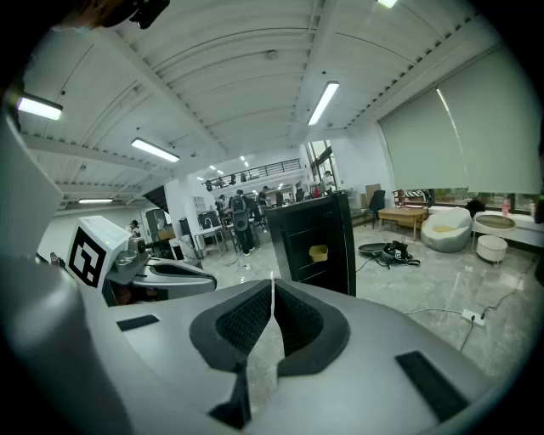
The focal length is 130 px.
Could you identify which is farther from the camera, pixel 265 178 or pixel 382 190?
pixel 265 178

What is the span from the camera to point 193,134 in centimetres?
216.1

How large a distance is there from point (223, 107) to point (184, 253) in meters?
3.785

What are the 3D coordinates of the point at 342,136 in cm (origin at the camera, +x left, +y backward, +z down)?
(-219.6, -340.0, -257.4)

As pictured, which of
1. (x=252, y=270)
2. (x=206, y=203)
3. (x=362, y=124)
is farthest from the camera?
(x=206, y=203)

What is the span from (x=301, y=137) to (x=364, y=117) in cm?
185.1

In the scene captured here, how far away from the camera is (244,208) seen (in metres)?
2.877

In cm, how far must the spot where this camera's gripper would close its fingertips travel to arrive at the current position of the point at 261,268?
234.3

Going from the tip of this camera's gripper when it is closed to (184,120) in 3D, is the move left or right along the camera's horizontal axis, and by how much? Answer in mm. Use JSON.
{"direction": "left", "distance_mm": 1418}

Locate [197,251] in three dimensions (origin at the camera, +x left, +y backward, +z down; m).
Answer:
(2.330, -3.610, 1.069)

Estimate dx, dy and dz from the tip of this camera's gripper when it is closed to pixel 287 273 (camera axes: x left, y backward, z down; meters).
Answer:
(-0.095, -0.615, 0.280)

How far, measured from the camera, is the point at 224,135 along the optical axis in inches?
101.63

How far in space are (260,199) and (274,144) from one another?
5.506 feet

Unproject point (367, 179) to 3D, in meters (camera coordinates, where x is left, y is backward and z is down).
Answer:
(-2.743, -3.162, -1.097)

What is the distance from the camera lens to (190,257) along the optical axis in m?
3.451

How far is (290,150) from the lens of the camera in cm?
408.5

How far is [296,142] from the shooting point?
3.465 metres

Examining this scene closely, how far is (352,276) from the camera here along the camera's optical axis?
69.7 cm

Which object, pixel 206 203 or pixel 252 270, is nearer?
pixel 252 270

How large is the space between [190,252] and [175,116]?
3519 millimetres

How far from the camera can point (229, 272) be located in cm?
236.9

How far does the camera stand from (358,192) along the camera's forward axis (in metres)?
3.619

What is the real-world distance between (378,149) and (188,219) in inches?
226.16

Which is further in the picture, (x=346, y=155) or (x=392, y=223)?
(x=346, y=155)

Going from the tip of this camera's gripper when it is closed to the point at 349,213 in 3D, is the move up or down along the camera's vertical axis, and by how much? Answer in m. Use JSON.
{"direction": "up", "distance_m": 0.075}

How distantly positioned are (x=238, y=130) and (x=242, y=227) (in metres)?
2.222

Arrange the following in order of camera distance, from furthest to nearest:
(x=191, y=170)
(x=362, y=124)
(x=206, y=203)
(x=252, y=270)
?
(x=206, y=203) → (x=191, y=170) → (x=362, y=124) → (x=252, y=270)
